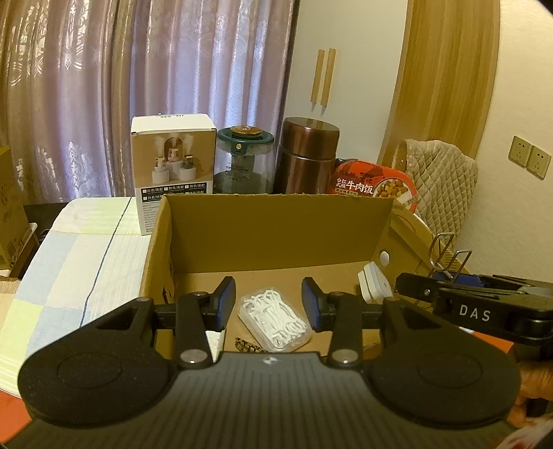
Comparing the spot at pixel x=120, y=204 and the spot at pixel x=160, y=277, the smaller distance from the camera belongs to the spot at pixel x=160, y=277.
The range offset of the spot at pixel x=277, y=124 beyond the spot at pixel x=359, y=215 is 0.932 meters.
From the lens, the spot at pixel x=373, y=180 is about 0.508 meters away.
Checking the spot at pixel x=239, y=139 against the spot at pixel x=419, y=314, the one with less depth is the spot at pixel x=419, y=314.
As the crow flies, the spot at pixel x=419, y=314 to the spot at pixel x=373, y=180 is 0.476 meters.
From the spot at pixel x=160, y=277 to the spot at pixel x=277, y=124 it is 1.218 meters.
